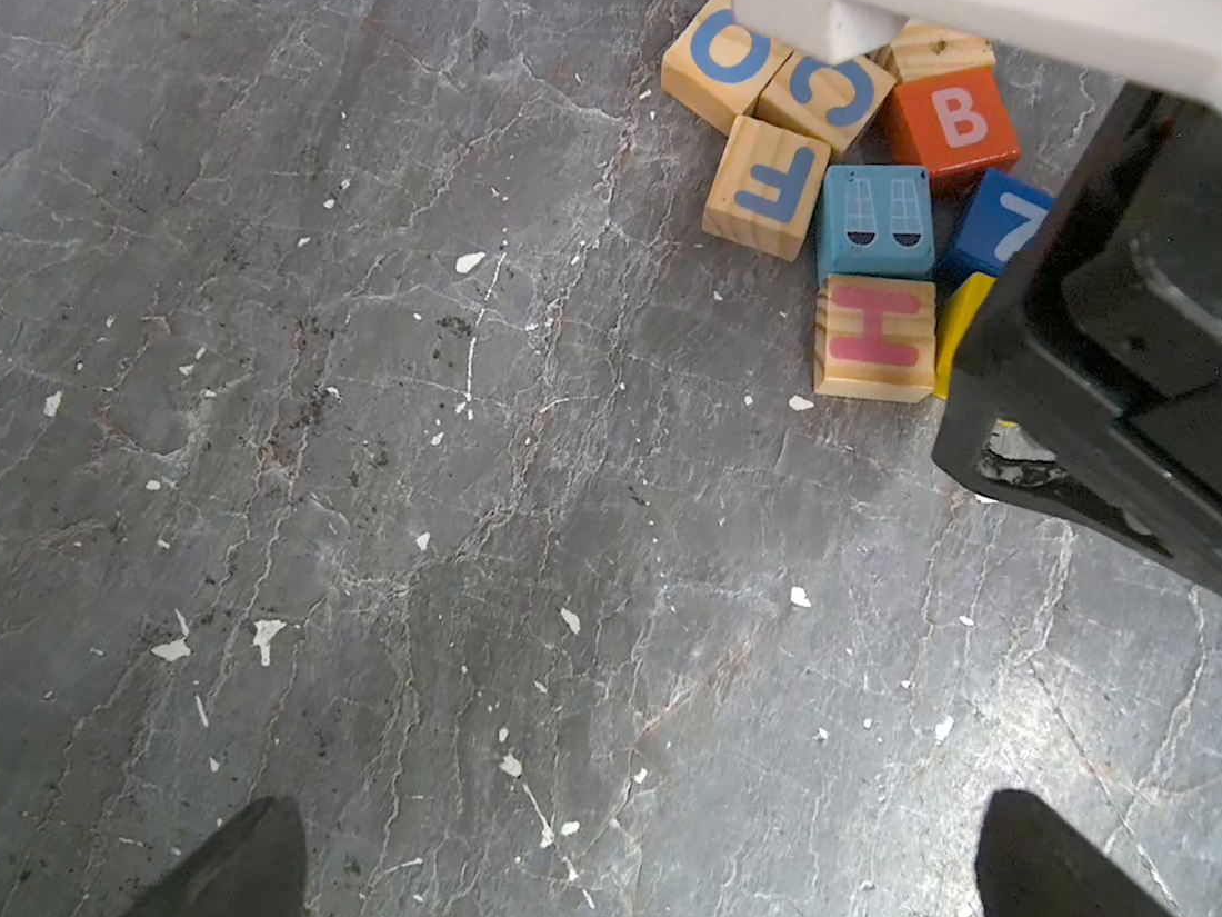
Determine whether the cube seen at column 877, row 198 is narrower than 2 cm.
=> No
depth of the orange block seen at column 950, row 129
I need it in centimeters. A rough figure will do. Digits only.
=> 22
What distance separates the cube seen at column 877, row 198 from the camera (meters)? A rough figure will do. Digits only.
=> 0.21
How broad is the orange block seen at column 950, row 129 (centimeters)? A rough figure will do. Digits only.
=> 3
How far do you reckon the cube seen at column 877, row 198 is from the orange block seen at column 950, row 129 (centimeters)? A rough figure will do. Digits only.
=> 3
